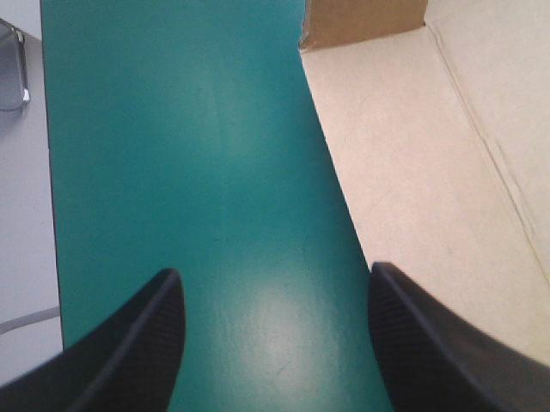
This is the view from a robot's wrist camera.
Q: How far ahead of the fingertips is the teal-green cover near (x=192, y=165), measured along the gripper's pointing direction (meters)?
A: 0.250 meters
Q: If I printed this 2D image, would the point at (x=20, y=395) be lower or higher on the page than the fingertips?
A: lower
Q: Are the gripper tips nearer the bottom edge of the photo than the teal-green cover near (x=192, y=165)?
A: yes
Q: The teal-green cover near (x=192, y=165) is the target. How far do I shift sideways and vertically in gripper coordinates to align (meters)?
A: 0.068 meters left / 0.042 meters down
